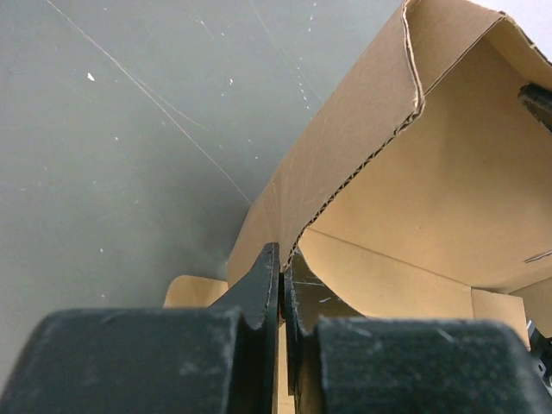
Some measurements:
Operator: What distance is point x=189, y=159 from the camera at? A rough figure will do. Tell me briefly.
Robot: From the viewpoint of this photo, point x=189, y=159 is 26 centimetres away.
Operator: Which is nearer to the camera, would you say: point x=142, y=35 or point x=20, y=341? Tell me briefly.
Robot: Of point x=142, y=35 and point x=20, y=341, the one in front from the camera's view is point x=20, y=341.
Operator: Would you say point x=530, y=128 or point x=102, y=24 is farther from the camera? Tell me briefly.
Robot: From the camera's viewpoint, the farther of point x=530, y=128 and point x=102, y=24 is point x=102, y=24.
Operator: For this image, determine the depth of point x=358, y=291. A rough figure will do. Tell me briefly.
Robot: The distance between the lens and point x=358, y=291 is 26 centimetres.
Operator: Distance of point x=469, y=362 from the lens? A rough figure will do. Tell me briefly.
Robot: From the viewpoint of this photo, point x=469, y=362 is 3 centimetres away.
